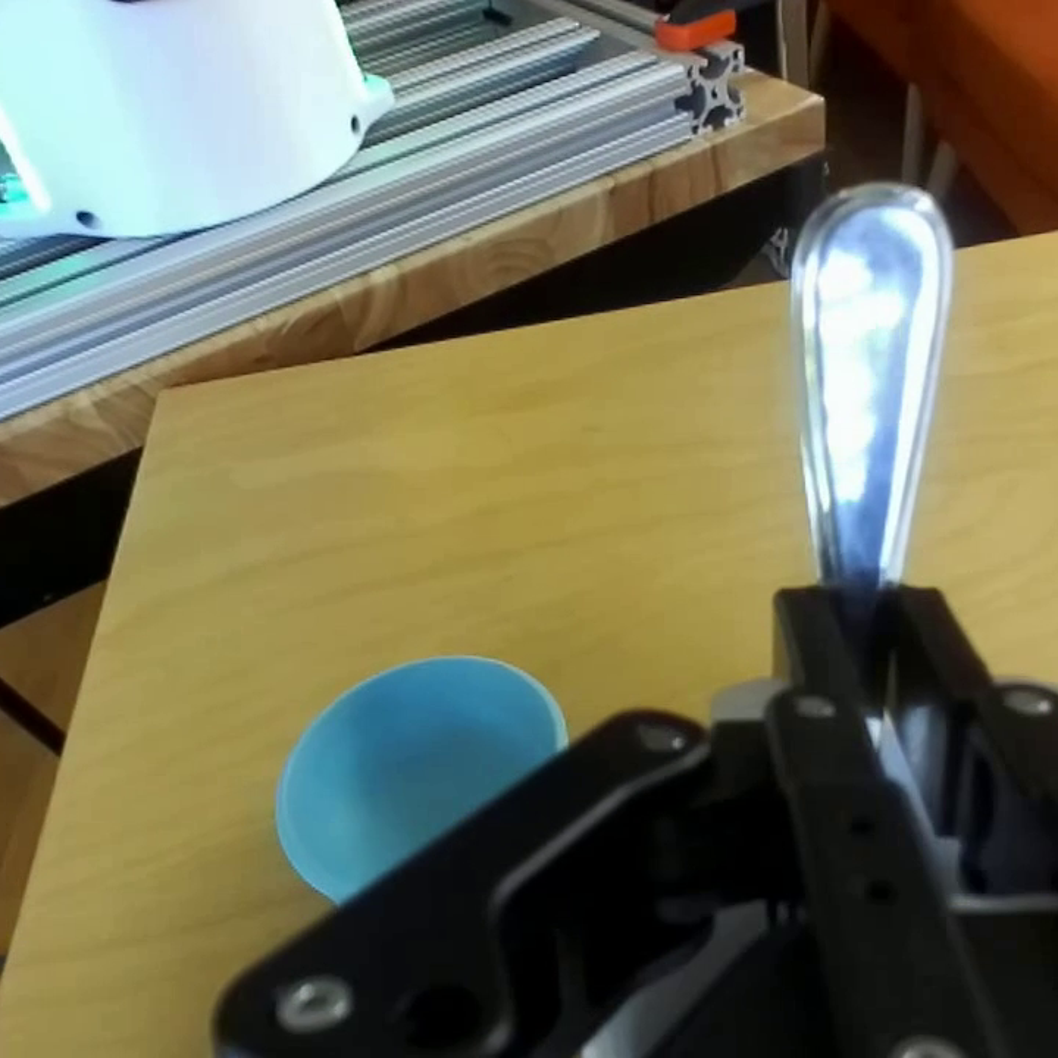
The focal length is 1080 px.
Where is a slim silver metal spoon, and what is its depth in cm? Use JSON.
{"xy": [876, 332], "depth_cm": 15.8}
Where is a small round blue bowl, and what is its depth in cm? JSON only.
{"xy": [409, 764], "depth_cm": 28.2}
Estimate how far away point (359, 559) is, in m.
0.362
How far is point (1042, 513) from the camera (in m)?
0.350
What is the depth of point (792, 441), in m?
0.388
